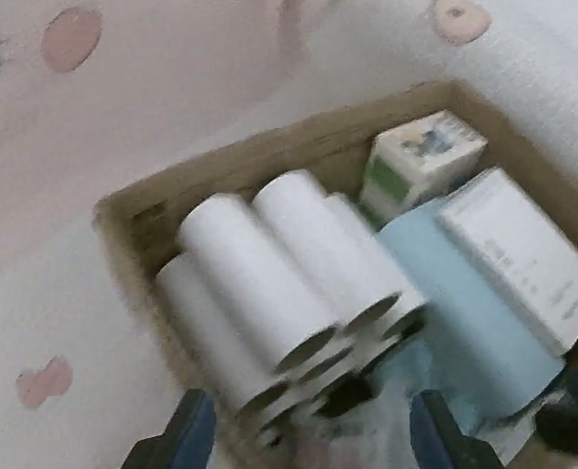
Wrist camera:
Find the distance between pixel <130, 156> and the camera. 17.0 in
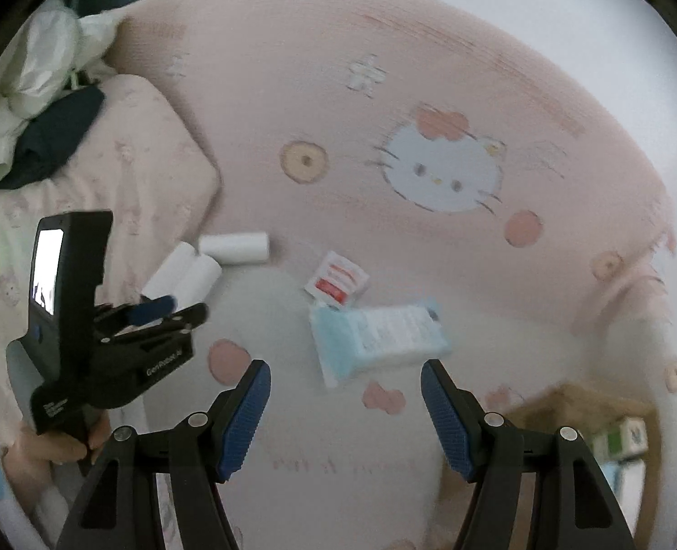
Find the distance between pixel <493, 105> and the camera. 11.0 in
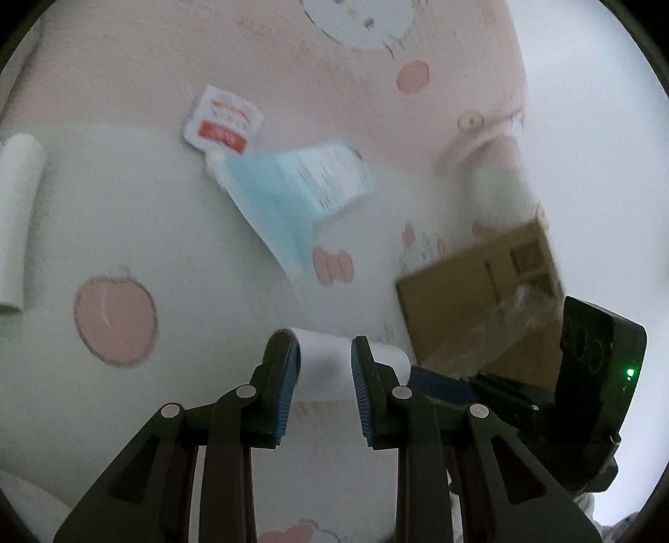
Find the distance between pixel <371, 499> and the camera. 7.0 in
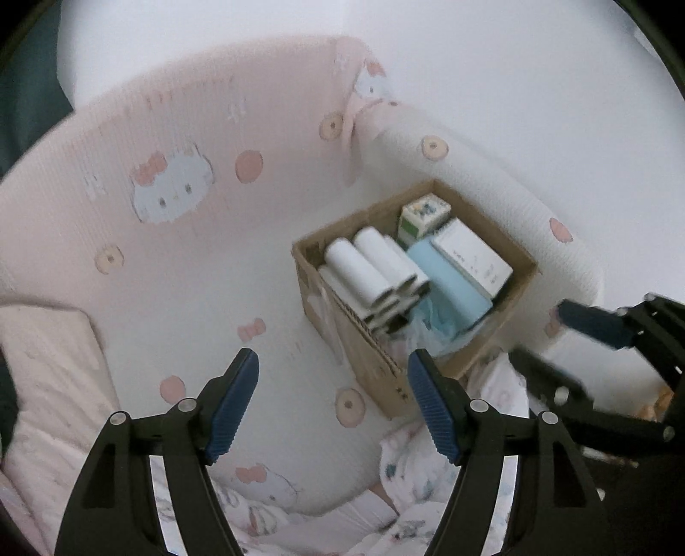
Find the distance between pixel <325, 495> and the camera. 12.5 in
